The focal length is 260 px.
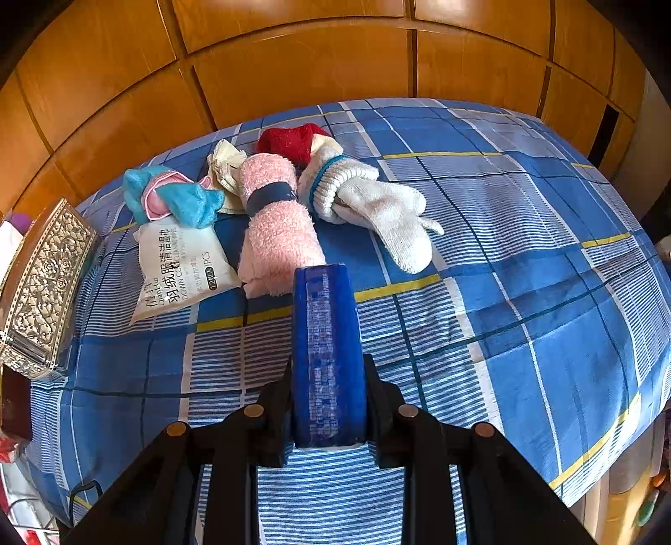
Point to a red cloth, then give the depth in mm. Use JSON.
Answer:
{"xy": [289, 143], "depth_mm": 223}

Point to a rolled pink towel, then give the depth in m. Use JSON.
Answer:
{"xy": [277, 227], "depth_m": 0.147}

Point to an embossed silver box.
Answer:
[42,289]

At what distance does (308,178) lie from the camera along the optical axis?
17.8cm

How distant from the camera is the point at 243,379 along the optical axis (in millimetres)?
137

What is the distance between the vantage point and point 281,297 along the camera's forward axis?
0.541ft

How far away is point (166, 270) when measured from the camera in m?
0.151

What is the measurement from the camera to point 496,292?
0.479ft

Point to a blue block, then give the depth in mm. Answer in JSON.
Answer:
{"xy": [325, 336], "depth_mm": 97}

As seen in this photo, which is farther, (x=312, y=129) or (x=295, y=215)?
(x=312, y=129)

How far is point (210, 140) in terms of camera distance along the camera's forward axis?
0.334m

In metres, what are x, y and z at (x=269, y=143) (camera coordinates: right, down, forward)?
(-0.063, -0.160, 0.237)

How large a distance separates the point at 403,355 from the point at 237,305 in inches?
4.31

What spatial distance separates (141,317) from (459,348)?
0.663 feet

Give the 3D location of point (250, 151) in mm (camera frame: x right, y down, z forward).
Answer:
(-100, -179, 282)

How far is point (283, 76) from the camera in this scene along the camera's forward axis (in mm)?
320

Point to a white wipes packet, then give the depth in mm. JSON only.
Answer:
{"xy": [176, 268], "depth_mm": 154}

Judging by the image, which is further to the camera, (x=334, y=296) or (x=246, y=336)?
(x=246, y=336)

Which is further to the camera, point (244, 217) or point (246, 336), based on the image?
point (244, 217)

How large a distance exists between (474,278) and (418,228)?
5.4cm

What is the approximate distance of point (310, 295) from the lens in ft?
0.350

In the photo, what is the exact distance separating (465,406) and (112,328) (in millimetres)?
267
